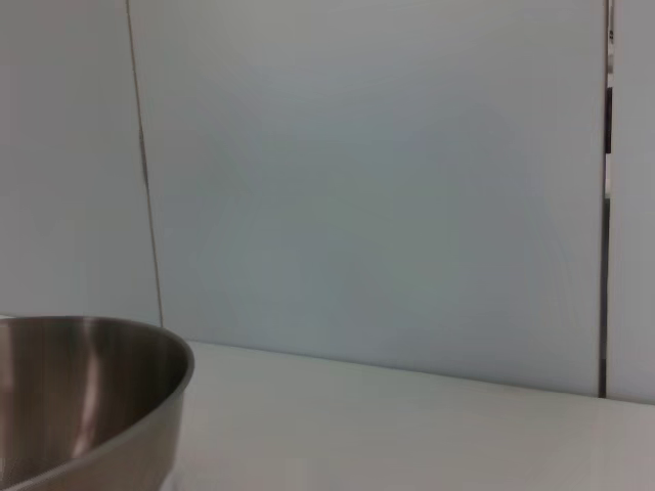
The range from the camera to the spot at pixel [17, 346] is 34 cm.
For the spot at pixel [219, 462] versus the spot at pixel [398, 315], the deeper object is the spot at pixel [398, 315].
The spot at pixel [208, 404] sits 46 cm from the camera.
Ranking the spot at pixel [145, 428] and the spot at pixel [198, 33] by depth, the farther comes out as the spot at pixel [198, 33].
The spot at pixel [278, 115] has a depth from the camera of 51 cm.
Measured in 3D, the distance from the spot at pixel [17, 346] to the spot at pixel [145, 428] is 18 cm.
